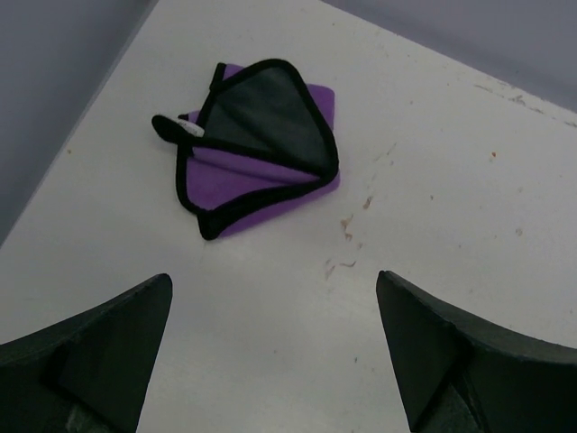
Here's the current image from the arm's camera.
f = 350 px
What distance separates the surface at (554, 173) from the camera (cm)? 37.9 centimeters.
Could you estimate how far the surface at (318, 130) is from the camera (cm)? 34.0 centimeters.
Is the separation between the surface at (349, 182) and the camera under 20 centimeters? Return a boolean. False
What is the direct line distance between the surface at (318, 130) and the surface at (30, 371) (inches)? 12.0 inches.
